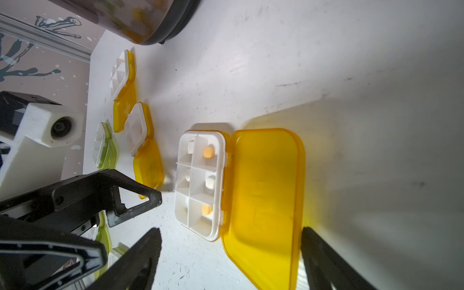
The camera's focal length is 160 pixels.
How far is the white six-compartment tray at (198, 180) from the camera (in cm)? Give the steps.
Real span ≈ 9.4 cm
Edges: (194, 232), (205, 131)
Span in pixels = √((205 - 194)² + (232 - 131)²) = 102 px
Distance = focal length × real span / span in pixels = 160 × 9.4 / 102 = 14.7 cm
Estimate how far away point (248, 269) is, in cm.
13.2
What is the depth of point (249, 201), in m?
0.133
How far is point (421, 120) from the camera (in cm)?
8.1
